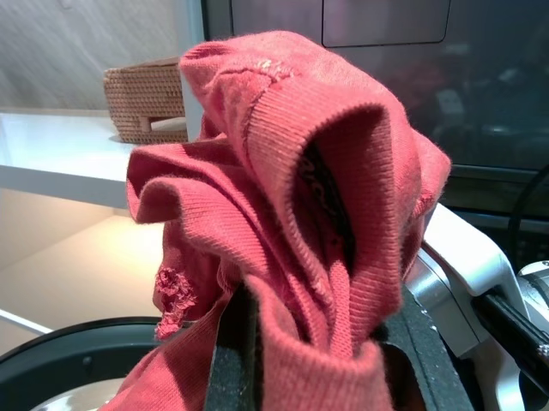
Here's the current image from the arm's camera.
The estimated depth of pixel (311, 215) from the camera is 3.0 in.
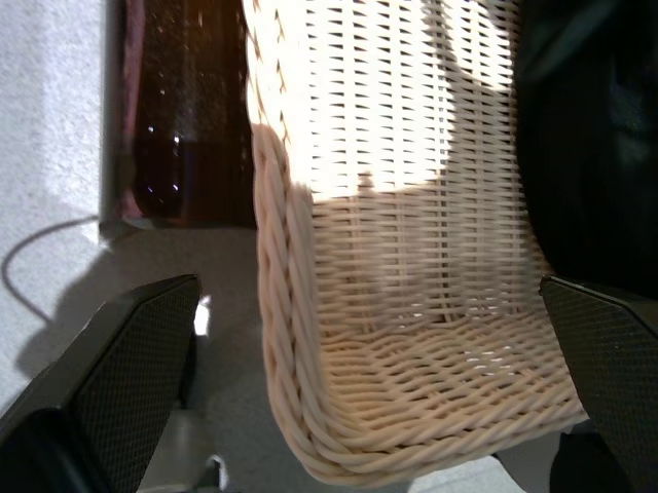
The estimated depth of the black garment near (592, 144) from the camera is 7.6 in.
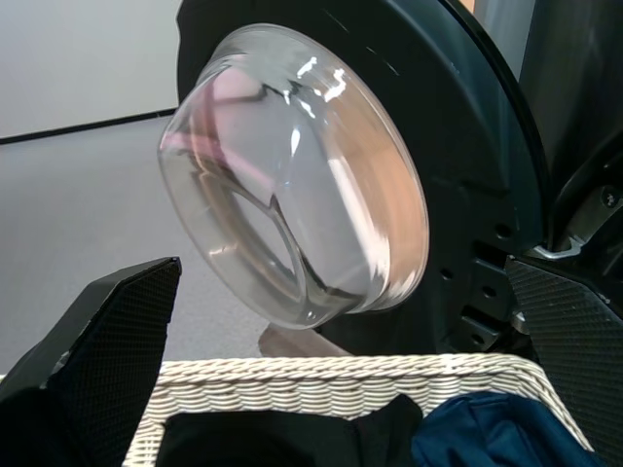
The estimated depth of pixel (361, 406) from the camera is 11.4 in.
